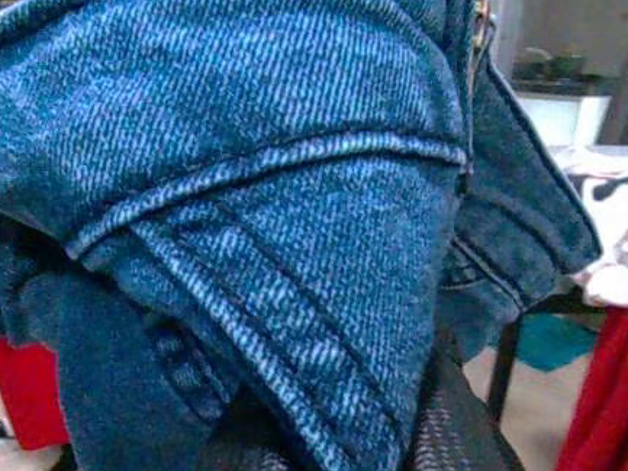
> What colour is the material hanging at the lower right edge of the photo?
The material at the lower right edge is red.
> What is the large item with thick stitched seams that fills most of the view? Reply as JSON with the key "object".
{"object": "denim garment"}
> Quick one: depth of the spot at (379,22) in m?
0.077 m
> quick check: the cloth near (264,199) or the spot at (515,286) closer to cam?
The cloth near (264,199)
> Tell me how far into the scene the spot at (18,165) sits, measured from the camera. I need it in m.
0.074 m
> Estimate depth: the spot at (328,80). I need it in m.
0.072 m
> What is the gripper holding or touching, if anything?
The gripper is holding a piece of blue denim clothing.
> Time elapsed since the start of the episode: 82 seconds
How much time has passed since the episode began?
82 seconds
